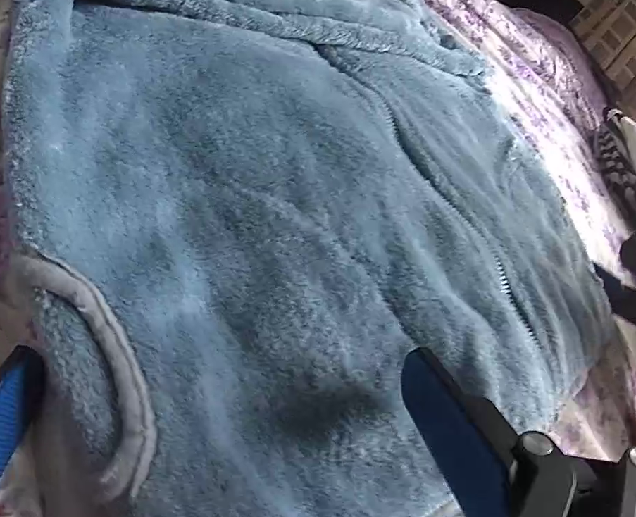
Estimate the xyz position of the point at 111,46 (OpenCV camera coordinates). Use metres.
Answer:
(-0.076, -0.083, 0.139)

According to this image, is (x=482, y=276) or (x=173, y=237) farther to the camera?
(x=482, y=276)

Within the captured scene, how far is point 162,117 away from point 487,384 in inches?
5.85

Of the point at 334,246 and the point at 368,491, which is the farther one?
the point at 334,246

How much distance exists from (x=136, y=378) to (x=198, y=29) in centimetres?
15.3

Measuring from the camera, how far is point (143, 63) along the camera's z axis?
5.64 inches

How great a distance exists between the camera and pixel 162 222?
0.118 meters

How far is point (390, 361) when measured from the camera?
12.9cm

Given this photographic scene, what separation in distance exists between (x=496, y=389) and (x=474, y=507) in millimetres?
75

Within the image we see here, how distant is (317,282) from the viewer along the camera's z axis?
0.435ft

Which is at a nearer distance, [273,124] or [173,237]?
[173,237]

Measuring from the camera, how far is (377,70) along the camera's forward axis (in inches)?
9.34

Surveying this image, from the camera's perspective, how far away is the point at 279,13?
20.7 centimetres

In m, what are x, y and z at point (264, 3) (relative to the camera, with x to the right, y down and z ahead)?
(-0.022, -0.134, 0.199)

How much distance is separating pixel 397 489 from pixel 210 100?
0.145 metres

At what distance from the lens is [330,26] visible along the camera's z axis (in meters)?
0.228

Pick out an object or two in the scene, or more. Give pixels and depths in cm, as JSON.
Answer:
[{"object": "small blue fleece jacket", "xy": [229, 165], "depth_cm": 14.1}]

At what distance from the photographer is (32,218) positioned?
0.305 feet
